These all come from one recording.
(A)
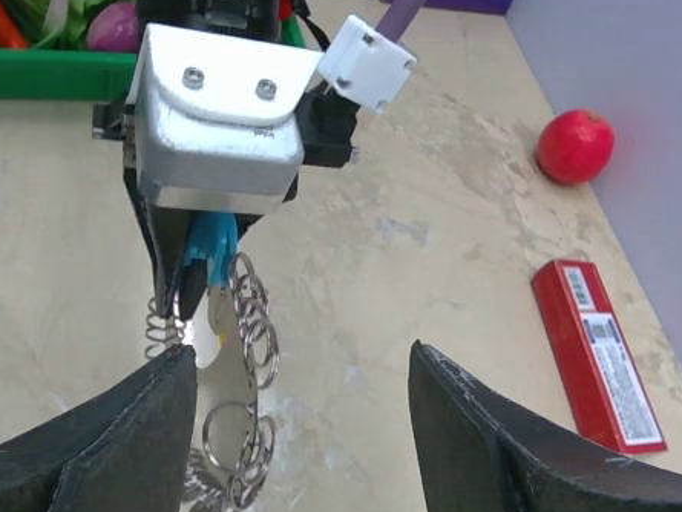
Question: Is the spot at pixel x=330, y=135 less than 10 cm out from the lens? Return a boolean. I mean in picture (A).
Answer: False

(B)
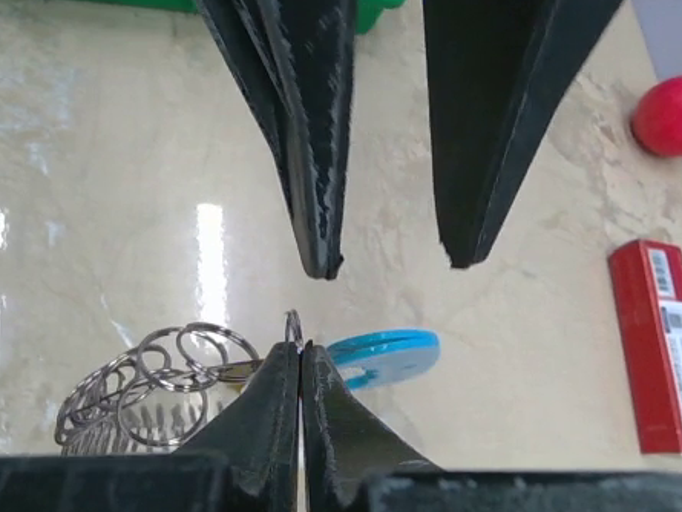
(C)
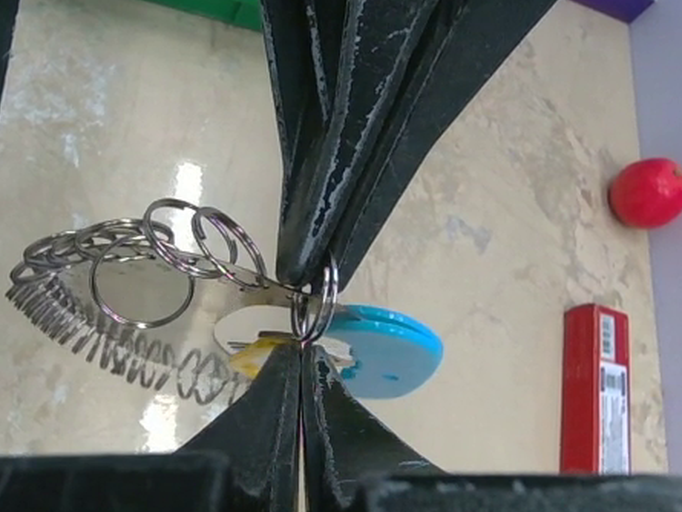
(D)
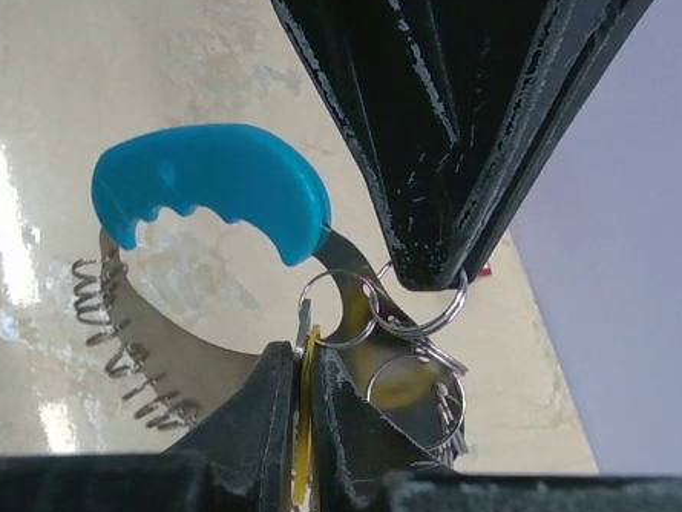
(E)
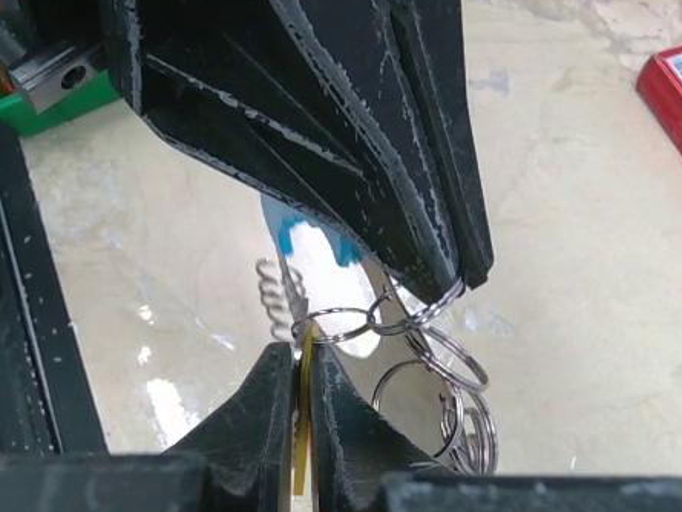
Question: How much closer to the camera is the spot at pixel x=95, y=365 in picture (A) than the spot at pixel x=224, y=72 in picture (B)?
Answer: 8.5 cm

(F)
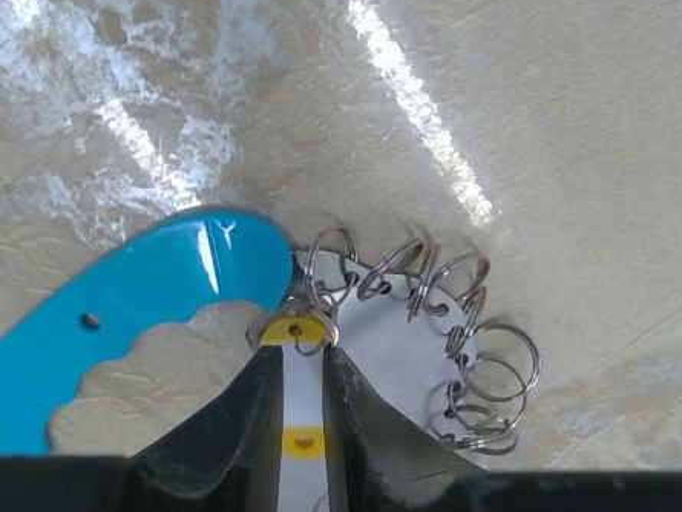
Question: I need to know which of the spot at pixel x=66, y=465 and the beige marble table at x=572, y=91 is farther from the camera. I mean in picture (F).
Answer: The beige marble table at x=572, y=91

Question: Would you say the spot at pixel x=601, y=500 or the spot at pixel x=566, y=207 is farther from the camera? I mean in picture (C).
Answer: The spot at pixel x=566, y=207

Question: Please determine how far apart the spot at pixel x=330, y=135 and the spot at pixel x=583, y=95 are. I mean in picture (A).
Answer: ~65.2 cm

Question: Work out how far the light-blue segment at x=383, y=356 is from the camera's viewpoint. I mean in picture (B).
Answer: ~17.7 cm

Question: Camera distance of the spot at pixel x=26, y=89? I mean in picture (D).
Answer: ~46.9 cm

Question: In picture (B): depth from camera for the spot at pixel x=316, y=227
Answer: ~11.6 cm

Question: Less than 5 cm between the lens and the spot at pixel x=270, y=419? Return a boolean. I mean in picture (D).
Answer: False

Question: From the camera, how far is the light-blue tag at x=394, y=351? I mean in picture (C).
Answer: ~16.4 cm

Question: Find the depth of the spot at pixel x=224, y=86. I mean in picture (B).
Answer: ~51.9 cm

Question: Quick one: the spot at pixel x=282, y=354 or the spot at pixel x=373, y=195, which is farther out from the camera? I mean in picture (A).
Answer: The spot at pixel x=373, y=195

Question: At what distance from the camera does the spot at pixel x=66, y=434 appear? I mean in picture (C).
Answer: ~42.1 cm

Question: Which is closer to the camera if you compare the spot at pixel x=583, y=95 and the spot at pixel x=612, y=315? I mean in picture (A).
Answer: The spot at pixel x=612, y=315

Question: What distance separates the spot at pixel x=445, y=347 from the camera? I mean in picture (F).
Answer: ~18.2 cm

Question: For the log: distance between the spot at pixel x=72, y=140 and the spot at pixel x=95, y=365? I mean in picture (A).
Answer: ~21.8 cm

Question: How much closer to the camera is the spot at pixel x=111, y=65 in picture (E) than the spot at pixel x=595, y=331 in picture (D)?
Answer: 56.0 cm

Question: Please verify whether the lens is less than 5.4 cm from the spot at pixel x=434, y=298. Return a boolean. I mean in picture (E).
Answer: False

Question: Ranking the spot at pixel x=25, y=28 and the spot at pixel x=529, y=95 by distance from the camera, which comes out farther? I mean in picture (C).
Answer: The spot at pixel x=529, y=95

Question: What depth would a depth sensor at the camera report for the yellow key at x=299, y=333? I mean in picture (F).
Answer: ~17.3 cm

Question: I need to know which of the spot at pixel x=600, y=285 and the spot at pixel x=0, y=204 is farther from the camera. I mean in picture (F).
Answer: The spot at pixel x=600, y=285

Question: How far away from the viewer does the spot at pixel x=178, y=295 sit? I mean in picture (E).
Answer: ~52.0 cm

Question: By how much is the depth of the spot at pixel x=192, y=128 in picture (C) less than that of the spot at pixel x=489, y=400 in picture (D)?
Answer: 11.6 cm

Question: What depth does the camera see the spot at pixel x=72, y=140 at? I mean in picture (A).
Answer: ~53.5 cm

